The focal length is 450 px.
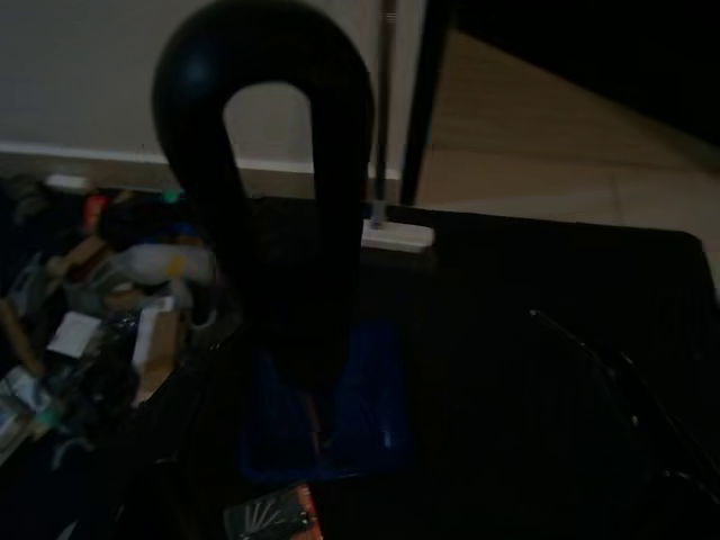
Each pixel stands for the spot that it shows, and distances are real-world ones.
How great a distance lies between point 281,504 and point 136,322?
0.402m

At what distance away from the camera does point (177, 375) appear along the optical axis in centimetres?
8.2

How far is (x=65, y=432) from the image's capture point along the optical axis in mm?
726

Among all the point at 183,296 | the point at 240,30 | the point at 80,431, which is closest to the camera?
the point at 240,30

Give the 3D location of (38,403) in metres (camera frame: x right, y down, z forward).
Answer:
(-0.533, 0.224, 0.748)

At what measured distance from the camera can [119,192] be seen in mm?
980

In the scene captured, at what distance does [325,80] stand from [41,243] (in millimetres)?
1057

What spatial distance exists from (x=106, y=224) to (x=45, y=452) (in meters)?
0.410

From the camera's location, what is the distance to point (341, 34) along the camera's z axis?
4.07 inches

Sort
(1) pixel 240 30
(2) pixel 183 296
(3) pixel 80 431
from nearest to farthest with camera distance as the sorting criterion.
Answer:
(1) pixel 240 30 → (3) pixel 80 431 → (2) pixel 183 296

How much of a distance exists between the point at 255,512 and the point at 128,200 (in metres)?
0.649

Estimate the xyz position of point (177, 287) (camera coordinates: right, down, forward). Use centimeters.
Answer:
(-34.5, 3.6, 85.3)

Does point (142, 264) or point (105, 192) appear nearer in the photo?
point (142, 264)

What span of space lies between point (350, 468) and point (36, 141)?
0.859m

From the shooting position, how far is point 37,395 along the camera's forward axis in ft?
2.473

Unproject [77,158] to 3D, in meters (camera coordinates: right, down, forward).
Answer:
(-0.576, -0.222, 0.918)

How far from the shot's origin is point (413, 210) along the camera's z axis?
3.166ft

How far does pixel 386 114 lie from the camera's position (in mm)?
658

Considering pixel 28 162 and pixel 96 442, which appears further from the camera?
pixel 28 162

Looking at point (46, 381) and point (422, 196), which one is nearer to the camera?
point (46, 381)

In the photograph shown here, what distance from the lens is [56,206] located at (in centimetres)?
96.6

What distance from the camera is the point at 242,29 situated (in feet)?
0.341

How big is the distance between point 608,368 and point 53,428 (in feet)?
2.930
